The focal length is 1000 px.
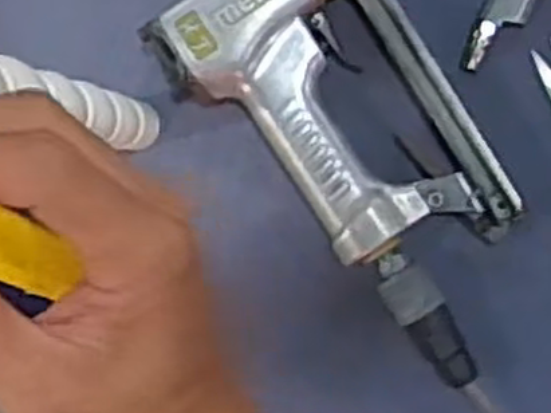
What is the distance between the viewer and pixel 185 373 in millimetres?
308

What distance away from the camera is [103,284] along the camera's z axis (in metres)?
0.289

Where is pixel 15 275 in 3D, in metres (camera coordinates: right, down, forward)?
(-0.074, 0.020, 0.302)

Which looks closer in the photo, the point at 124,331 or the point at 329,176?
the point at 124,331

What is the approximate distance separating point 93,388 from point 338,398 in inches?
12.45

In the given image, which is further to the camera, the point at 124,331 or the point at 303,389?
the point at 303,389

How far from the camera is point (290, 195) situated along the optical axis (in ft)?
1.897

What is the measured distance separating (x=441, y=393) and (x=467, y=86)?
0.172 m

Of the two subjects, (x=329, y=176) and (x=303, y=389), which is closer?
(x=329, y=176)

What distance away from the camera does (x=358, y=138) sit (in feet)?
1.889

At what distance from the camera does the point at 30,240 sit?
305 mm

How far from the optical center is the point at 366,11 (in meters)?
0.547

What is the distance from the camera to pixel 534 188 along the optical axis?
21.37 inches

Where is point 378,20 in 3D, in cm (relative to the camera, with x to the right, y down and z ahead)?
(5.6, -10.1, 54.4)

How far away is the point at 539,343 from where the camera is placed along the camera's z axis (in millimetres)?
552

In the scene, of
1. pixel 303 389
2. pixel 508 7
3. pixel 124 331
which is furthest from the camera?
pixel 303 389

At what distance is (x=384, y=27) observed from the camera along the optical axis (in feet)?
1.784

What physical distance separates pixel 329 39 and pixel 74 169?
297 mm

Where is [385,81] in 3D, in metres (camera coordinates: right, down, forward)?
(0.061, -0.070, 0.558)

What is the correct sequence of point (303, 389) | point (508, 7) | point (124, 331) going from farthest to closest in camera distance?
point (303, 389) → point (508, 7) → point (124, 331)

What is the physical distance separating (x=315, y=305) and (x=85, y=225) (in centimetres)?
32.1

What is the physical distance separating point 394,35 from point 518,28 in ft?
0.226

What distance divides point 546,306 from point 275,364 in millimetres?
166
